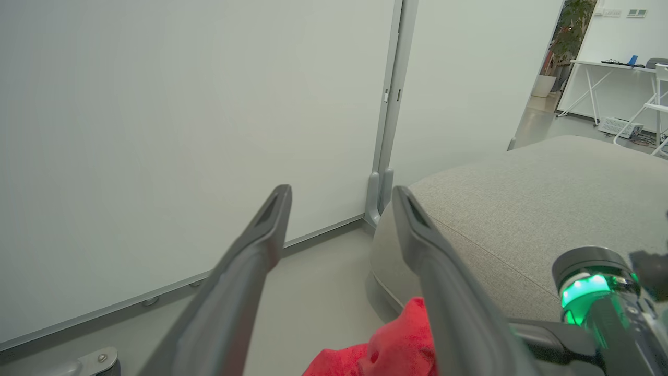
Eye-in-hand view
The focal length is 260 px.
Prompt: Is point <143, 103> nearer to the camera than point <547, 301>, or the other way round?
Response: point <547, 301>

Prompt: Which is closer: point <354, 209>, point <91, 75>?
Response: point <91, 75>

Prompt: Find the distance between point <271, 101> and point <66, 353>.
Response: approximately 692 mm

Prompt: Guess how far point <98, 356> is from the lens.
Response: approximately 433 mm

